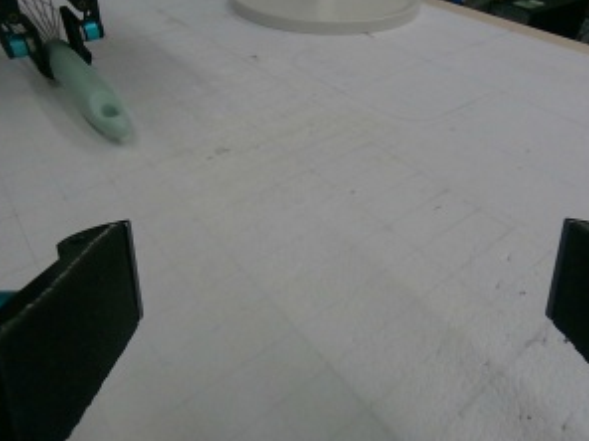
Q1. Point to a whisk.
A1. [88, 94]

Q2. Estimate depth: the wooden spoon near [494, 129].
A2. The camera can't see the wooden spoon from here.

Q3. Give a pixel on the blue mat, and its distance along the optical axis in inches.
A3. This image doesn't seem to have a blue mat in it.

